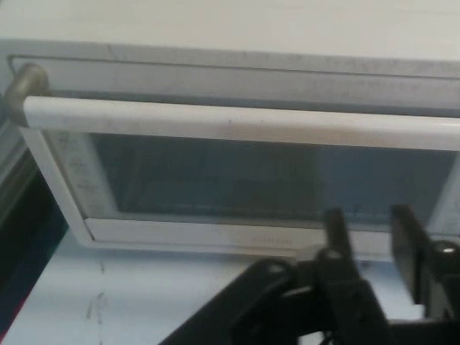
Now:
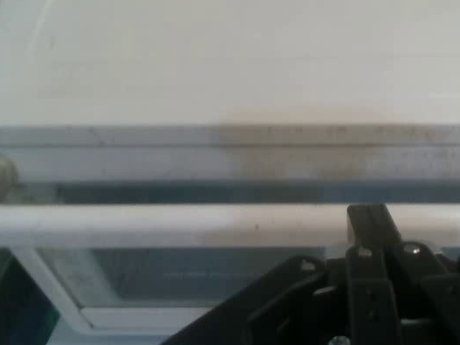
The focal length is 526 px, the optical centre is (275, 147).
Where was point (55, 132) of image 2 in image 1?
[81, 47]
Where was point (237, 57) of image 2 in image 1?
[224, 2]
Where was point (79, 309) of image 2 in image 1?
[84, 220]
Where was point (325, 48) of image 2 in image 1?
[293, 0]
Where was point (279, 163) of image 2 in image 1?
[252, 85]
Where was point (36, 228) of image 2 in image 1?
[65, 113]
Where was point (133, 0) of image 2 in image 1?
out of view
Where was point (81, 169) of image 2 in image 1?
[98, 81]
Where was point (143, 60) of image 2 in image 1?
[150, 1]
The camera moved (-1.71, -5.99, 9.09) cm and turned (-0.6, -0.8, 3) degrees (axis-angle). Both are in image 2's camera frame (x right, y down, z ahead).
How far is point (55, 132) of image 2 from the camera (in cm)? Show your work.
In image 1: (81, 47)
Lens distortion: small
With the camera's turn undone = (81, 47) rotated by (0.6, 0.8, -3) degrees = (84, 52)
Disparity in y = 52 − 132 = -80 px
Pixels from centre = 52 − 147 = -95 px
Depth = (focal length × move down − pixels from centre × move ahead) / disparity = (526 × (-5.99) − (-95) × 9.09) / (-80) = (-3150.74 − (-863.55)) / (-80) = -2287.19 / (-80) = 28.6 cm
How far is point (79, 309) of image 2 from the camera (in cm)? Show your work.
In image 1: (84, 220)
Lens distortion: small
With the camera's turn undone = (84, 220) rotated by (0.6, 0.8, -3) degrees = (96, 224)
Disparity in y = 224 − 309 = -85 px
Pixels from centre = 224 − 147 = 77 px
Depth = (focal length × move down − pixels from centre × move ahead) / disparity = (526 × (-5.99) − 77 × 9.09) / (-85) = (-3150.74 − 699.93) / (-85) = -3850.67 / (-85) = 45.3 cm
